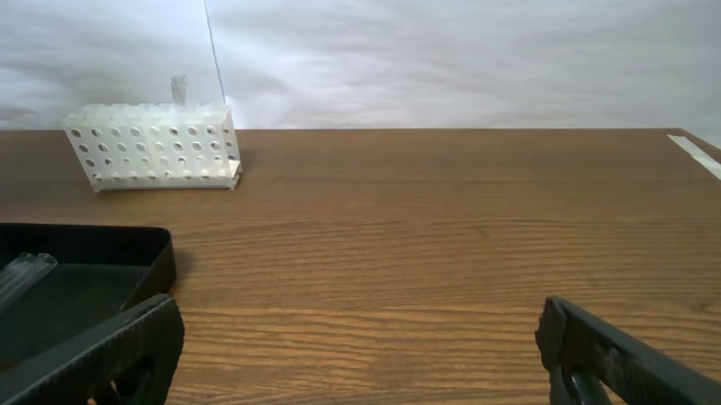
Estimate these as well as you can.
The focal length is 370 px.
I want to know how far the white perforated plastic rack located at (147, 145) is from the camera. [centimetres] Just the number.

43.3

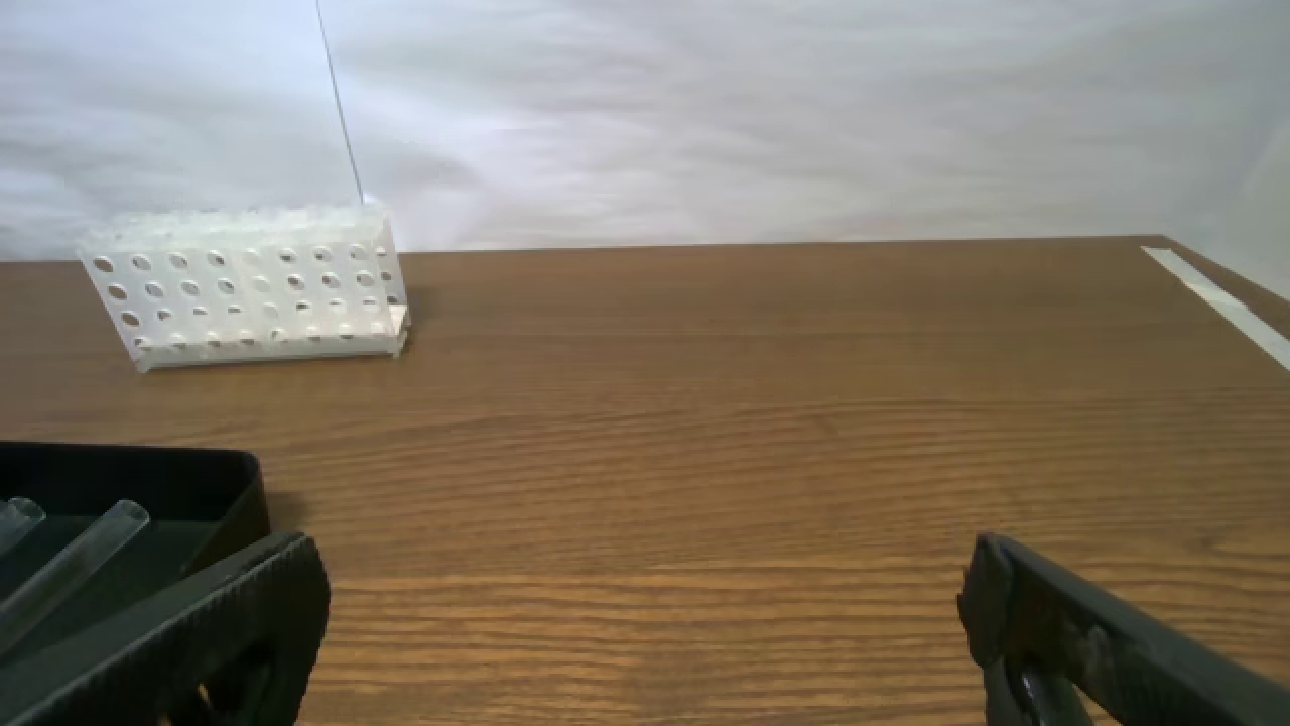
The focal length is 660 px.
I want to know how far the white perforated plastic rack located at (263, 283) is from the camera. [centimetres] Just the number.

42.7

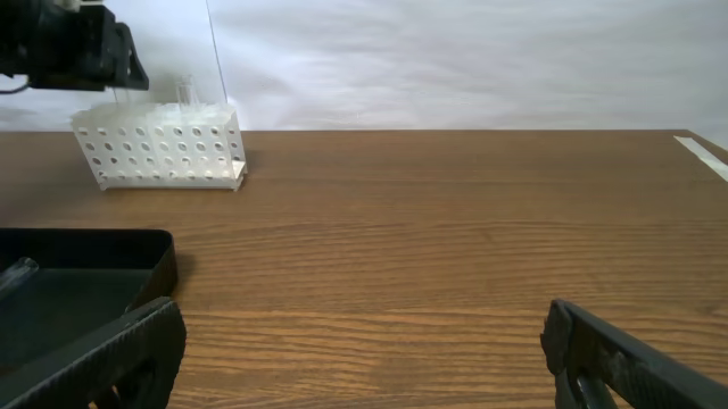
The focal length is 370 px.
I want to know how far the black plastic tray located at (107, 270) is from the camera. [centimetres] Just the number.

34.3

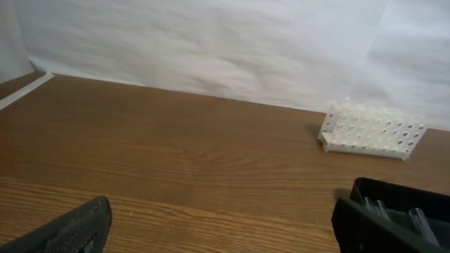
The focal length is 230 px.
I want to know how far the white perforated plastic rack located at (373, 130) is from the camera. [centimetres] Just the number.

43.8

